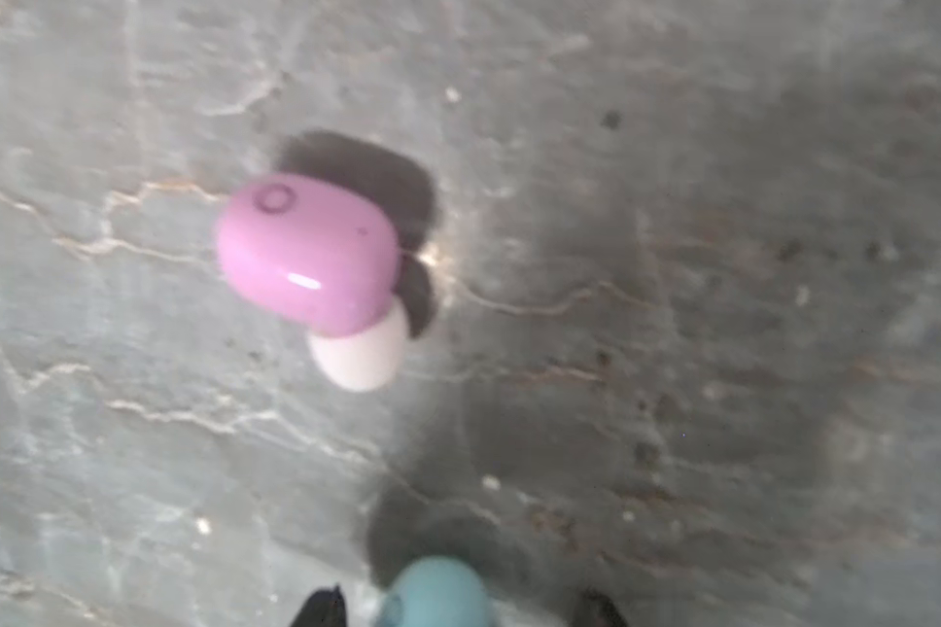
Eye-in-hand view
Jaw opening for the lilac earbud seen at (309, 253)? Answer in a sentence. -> The lilac earbud seen at (309, 253) is approximately 1.5 cm in width.
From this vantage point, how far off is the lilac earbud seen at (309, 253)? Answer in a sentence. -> Seen from the camera, the lilac earbud seen at (309, 253) lies at a depth of 7.1 cm.
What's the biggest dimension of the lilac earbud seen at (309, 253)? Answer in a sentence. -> The longest side of the lilac earbud seen at (309, 253) is approximately 2.5 cm.
